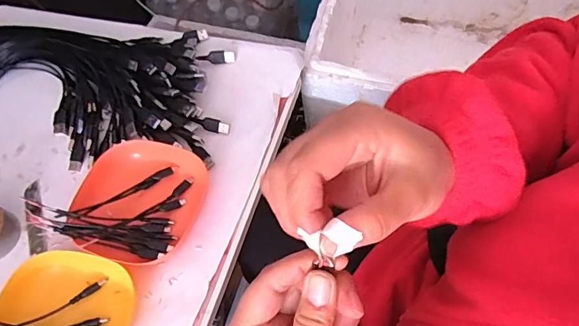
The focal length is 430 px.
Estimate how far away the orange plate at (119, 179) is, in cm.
46.9
